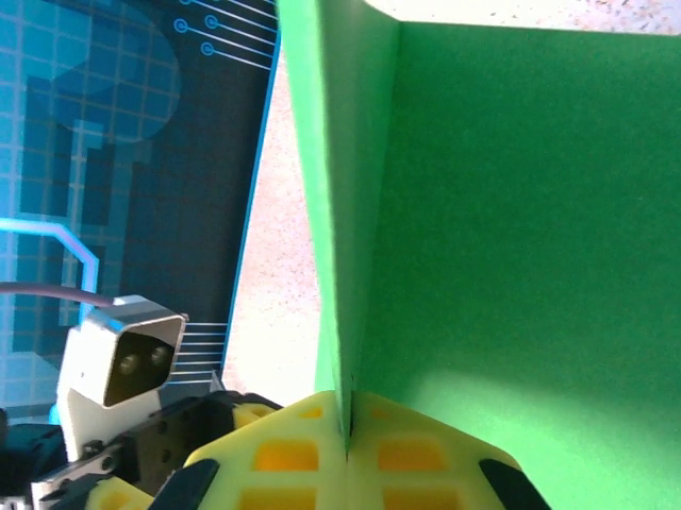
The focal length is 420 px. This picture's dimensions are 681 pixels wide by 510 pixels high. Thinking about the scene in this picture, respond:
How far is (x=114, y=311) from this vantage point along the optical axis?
198 mm

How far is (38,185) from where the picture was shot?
21.61 inches

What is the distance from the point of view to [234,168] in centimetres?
65.7

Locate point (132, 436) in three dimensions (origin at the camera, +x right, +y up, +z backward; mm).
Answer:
(-103, -87, -202)

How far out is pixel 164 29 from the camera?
56.7 cm

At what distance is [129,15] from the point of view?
54.4cm

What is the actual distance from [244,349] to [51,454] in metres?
0.404

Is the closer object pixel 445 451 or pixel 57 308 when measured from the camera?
pixel 445 451

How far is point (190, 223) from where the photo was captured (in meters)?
0.651

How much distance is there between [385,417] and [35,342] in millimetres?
678

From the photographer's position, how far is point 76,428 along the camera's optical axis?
0.197 meters

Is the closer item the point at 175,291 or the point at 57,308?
the point at 57,308

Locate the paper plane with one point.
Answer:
(480, 213)

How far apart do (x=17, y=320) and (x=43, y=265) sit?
0.082 metres

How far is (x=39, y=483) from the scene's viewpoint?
0.170 metres

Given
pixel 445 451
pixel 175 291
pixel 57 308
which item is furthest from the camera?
pixel 175 291

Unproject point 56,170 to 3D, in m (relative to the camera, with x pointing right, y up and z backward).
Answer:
(-0.383, 0.120, -0.554)

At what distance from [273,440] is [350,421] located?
0.044 feet
